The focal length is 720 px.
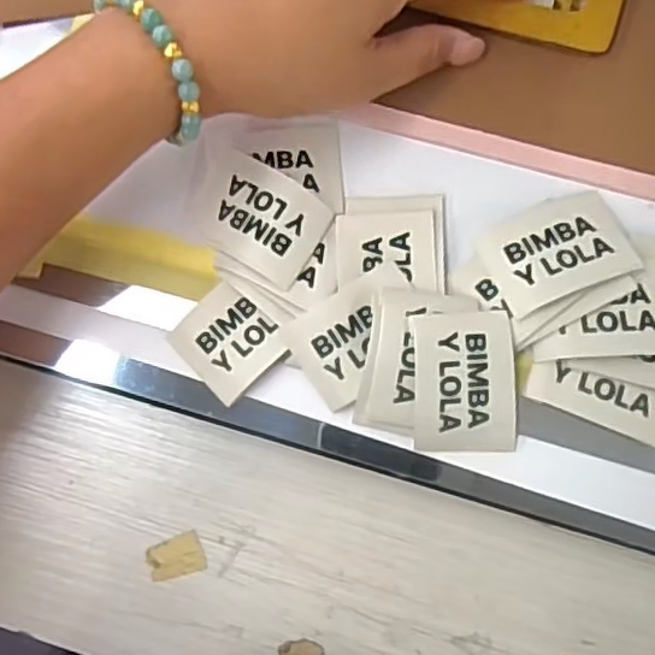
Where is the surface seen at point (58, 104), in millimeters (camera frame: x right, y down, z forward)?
(-92, -76, 247)

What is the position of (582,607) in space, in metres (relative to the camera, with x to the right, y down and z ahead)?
(0.107, 0.118, 0.304)

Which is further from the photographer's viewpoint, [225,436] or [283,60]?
[225,436]

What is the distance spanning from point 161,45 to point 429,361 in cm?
15.2

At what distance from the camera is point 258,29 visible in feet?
0.859

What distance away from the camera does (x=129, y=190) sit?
322mm

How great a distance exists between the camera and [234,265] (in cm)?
30.4

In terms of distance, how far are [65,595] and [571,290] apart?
0.253m

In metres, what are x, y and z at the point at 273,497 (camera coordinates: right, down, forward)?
(-0.024, 0.076, 0.316)

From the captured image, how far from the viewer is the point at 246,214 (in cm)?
30.4

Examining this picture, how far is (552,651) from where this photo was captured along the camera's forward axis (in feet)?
0.989

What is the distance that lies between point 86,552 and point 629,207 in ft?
0.913

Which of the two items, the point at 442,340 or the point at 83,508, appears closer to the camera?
the point at 442,340

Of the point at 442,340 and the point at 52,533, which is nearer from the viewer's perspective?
the point at 442,340

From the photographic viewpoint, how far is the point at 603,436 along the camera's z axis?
0.965 feet

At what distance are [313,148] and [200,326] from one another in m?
0.092

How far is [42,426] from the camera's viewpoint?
32.3 centimetres

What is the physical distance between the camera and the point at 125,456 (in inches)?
12.59

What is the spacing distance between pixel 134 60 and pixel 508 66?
0.162m

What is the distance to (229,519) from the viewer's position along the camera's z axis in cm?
31.4

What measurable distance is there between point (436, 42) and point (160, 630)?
0.274 m
